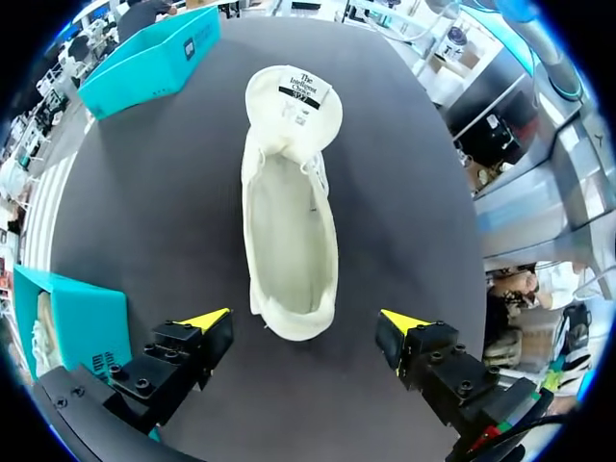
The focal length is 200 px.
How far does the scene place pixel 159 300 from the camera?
21.1 cm

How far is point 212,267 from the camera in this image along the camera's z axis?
0.235 metres

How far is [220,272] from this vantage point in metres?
0.235

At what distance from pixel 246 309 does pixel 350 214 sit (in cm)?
18.6

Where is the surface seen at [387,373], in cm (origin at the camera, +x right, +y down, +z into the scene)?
(11.9, 20.1, 23.0)

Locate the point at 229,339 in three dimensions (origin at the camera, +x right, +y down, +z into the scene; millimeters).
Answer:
(-42, 57, 97)

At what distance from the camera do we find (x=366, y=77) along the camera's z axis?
379mm

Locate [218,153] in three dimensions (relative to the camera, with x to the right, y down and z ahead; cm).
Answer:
(-13.4, -12.6, 27.2)

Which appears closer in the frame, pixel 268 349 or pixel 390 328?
pixel 390 328

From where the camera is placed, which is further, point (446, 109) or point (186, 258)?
point (446, 109)

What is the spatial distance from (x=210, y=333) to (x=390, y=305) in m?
0.246

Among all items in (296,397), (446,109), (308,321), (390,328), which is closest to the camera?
(390,328)

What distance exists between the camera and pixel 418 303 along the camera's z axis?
0.262 metres

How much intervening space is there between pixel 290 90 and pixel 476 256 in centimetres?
42.6

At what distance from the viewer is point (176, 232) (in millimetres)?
237

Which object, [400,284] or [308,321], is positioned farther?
[400,284]

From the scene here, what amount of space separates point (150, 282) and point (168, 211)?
0.104 meters

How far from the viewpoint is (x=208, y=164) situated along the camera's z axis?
266 millimetres

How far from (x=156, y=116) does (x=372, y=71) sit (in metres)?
0.533

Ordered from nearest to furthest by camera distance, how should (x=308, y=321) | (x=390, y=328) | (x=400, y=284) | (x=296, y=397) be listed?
(x=390, y=328) < (x=308, y=321) < (x=296, y=397) < (x=400, y=284)

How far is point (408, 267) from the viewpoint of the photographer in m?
0.273

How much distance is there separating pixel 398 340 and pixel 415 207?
0.931 ft

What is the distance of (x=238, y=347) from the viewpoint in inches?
8.48
